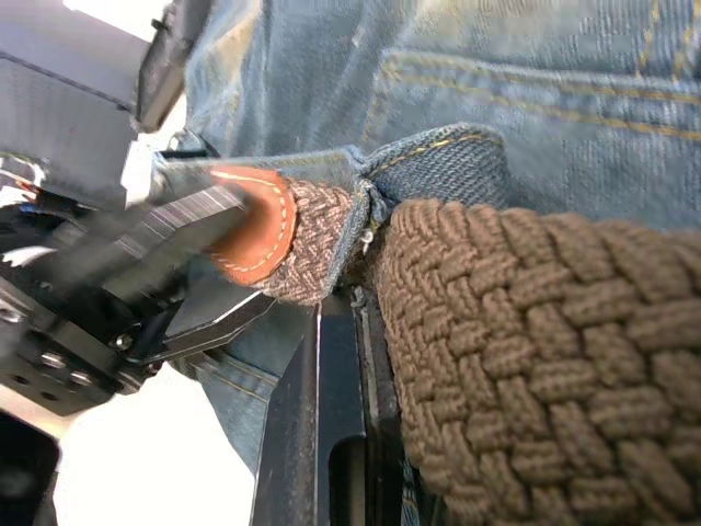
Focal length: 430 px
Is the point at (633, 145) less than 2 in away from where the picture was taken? No.
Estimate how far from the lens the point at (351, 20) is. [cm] 17.5 cm.
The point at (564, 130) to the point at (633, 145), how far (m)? The distance is about 0.016 m.
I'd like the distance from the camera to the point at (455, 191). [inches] 3.4 in, roughly.
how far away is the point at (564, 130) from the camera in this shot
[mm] Approximately 109 mm.
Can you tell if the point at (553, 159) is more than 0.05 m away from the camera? Yes.
